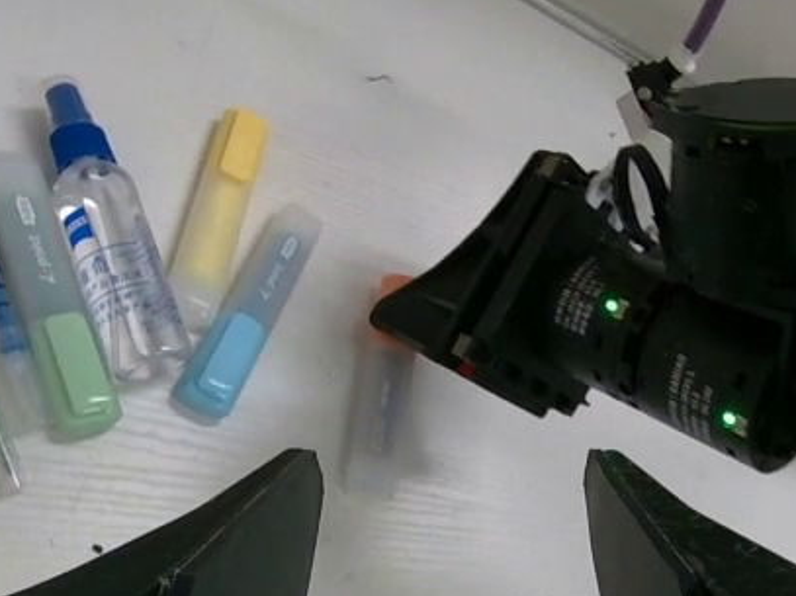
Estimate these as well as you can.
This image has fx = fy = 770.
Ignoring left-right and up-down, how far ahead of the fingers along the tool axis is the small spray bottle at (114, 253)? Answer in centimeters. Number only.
14.8
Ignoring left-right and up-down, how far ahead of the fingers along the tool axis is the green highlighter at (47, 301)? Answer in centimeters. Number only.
12.5
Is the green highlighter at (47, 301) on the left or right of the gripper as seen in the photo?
left
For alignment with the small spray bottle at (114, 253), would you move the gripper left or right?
left
